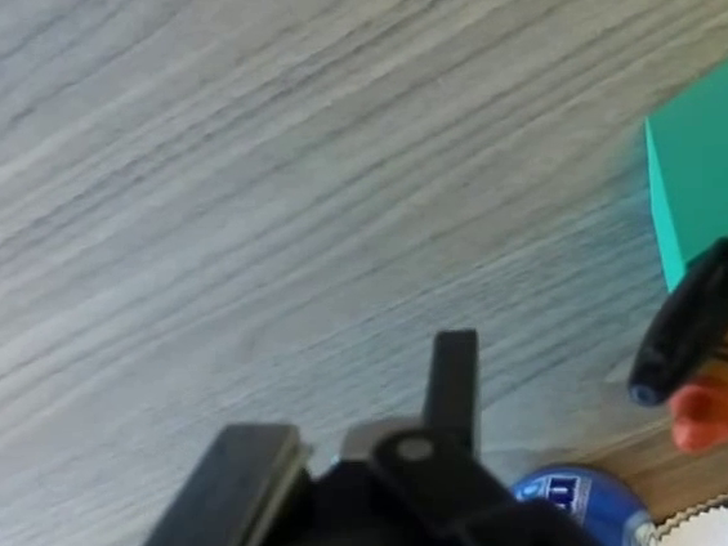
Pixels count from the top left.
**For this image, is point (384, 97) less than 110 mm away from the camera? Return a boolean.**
False

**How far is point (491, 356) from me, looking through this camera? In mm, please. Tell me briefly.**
302 mm, roughly.

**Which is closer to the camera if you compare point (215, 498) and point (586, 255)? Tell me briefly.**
That would be point (215, 498).

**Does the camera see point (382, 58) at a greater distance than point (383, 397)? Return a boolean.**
False

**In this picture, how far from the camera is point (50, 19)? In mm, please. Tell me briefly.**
The camera is 280 mm from point (50, 19).

